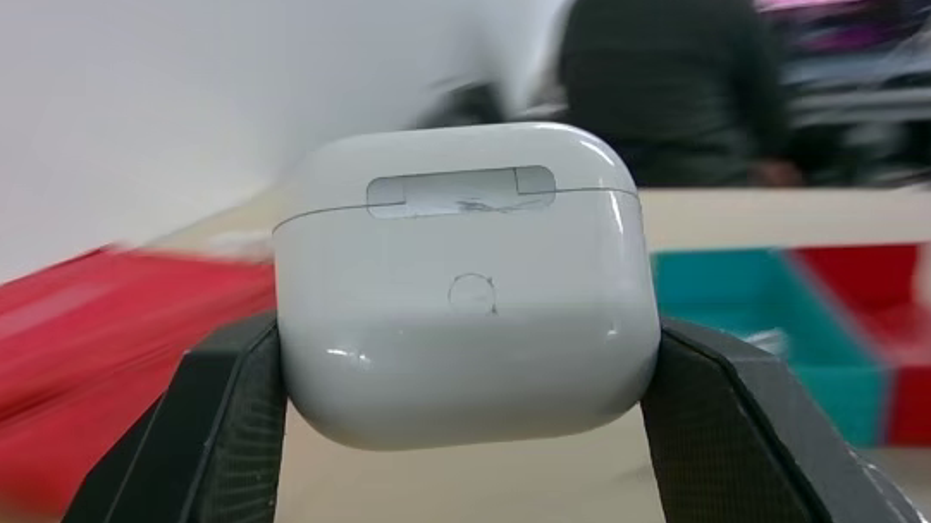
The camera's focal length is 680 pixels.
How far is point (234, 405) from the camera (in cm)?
7.4
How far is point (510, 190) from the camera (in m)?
0.094
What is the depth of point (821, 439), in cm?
6.4
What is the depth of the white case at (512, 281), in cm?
9.5
